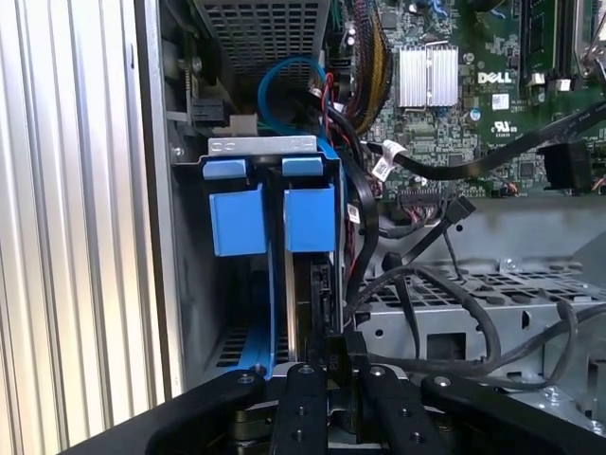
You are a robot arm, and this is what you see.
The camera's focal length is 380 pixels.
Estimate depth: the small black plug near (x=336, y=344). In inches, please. Approx. 6.2 in.
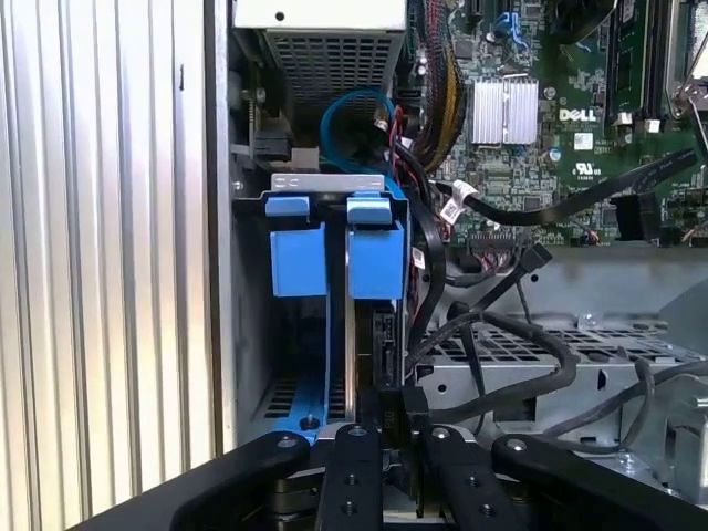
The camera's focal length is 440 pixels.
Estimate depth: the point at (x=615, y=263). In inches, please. Approx. 12.9 in.
